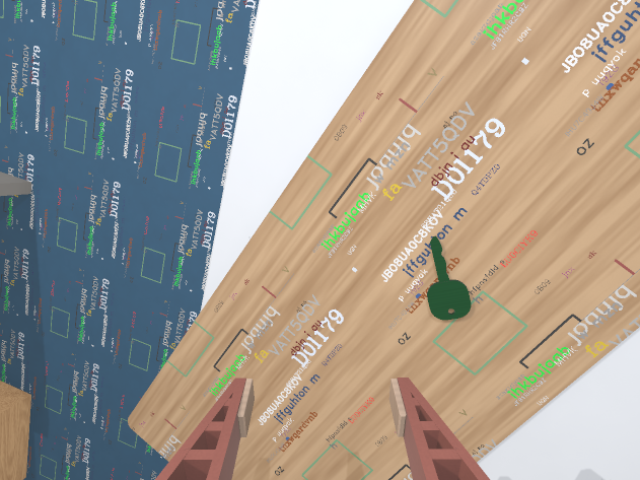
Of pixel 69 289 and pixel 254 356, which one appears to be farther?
pixel 69 289

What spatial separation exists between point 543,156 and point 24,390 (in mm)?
1982

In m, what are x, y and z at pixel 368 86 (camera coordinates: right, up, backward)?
(0.029, 0.091, -0.220)

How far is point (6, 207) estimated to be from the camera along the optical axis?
1.352 m

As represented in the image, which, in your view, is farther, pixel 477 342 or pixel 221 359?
pixel 221 359

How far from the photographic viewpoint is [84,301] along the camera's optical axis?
135.1 centimetres

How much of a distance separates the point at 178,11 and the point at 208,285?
3.605 feet

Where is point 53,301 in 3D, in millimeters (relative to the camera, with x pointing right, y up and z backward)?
(-1001, -233, -1386)

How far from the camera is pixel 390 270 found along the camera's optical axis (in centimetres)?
23.8

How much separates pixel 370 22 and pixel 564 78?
0.110 metres

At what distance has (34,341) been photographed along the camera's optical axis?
144.7cm

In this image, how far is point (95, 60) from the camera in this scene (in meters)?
1.156

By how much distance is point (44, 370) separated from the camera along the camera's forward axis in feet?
4.811

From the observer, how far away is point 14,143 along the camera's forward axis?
1.289 meters

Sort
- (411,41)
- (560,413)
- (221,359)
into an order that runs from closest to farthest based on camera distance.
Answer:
1. (411,41)
2. (560,413)
3. (221,359)

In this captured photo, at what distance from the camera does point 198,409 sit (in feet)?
0.972

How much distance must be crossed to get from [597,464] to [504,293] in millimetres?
126

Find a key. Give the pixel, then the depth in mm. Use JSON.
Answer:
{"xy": [446, 289], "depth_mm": 229}
